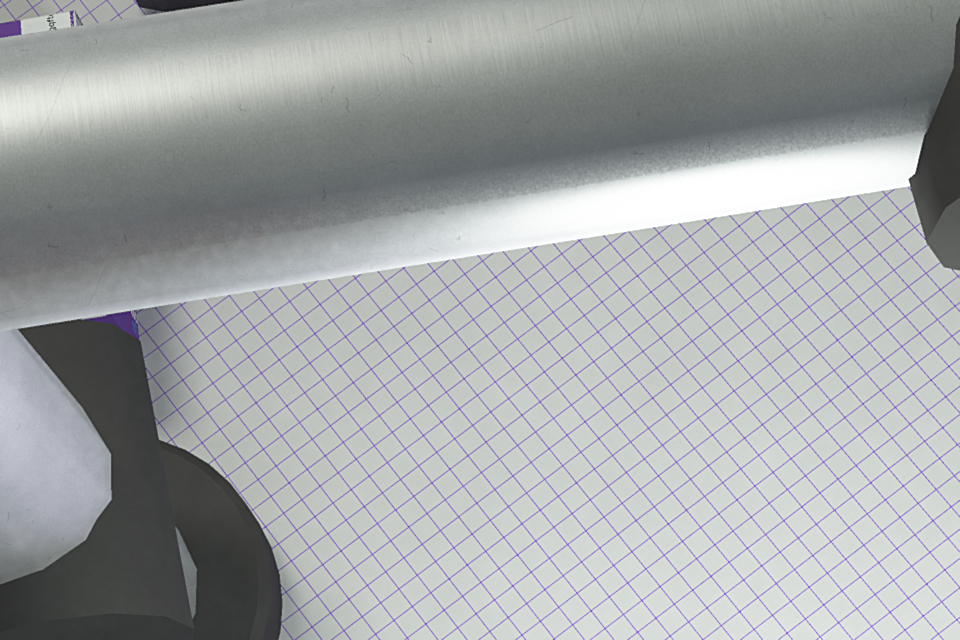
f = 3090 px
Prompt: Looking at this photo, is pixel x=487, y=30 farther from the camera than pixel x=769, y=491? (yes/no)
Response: no

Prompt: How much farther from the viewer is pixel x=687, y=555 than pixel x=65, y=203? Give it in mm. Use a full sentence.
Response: Behind pixel x=65, y=203, at a greater camera distance, sits pixel x=687, y=555, by 421 millimeters.

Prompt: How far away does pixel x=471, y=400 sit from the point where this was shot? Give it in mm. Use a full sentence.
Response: From the viewpoint of this photo, pixel x=471, y=400 is 1280 millimeters away.

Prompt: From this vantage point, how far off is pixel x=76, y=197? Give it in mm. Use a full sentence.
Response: The distance between the lens and pixel x=76, y=197 is 825 millimeters.

